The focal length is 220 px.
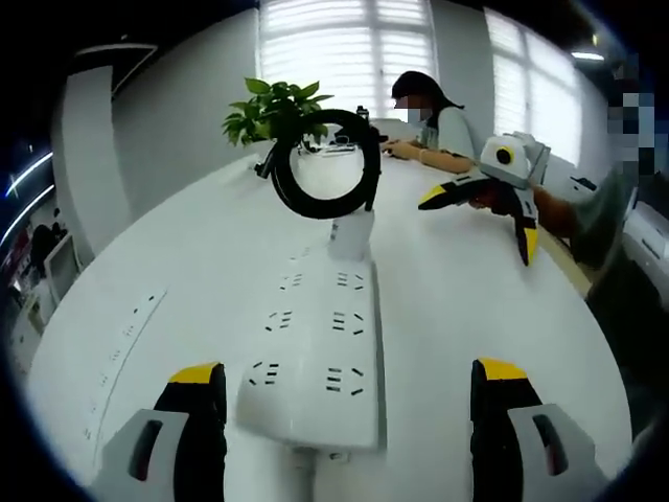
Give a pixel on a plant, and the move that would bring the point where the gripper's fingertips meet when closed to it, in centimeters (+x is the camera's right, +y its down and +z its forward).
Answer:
(273, 110), offset (-21.5, -52.2, 41.7)

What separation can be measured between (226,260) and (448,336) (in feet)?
0.935

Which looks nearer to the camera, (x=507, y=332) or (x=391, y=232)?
(x=507, y=332)

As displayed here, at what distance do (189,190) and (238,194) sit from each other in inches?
16.03

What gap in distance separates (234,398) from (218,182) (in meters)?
0.815

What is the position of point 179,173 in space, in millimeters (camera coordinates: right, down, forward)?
(-1987, -1083, 1965)

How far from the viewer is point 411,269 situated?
24.0 centimetres

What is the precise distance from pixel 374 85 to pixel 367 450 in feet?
7.629

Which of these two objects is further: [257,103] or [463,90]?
[463,90]

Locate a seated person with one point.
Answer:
(434, 114)

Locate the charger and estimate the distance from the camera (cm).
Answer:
(350,236), 19.7 cm

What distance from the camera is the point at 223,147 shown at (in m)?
1.853

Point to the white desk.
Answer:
(470, 303)

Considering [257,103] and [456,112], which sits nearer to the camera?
[257,103]

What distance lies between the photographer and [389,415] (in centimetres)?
12.0

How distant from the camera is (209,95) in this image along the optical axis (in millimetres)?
1480

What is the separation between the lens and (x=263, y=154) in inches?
25.53

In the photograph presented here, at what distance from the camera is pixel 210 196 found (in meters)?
0.570

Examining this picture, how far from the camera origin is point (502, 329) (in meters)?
0.160

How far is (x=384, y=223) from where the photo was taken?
0.330 m

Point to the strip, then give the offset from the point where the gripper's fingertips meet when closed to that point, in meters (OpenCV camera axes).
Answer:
(314, 350), offset (-0.016, 0.005, 0.007)

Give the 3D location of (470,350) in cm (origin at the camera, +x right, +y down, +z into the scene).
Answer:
(10.5, 7.3, 15.1)
